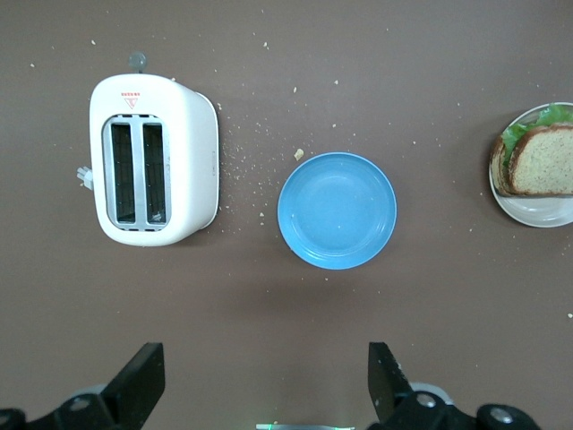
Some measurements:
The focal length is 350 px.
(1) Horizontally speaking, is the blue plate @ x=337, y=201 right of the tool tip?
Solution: Yes
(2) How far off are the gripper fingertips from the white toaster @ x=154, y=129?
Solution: Something like 0.392 metres.
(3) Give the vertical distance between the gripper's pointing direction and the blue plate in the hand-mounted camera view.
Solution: Around 0.054 metres up, I think.
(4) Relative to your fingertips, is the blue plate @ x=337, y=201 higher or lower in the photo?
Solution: The blue plate @ x=337, y=201 is higher in the photo.
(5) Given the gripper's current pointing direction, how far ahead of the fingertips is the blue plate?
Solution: 0.436 metres along the approach axis.
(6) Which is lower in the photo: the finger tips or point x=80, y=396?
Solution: In the photo, point x=80, y=396 appears lower than the finger tips.
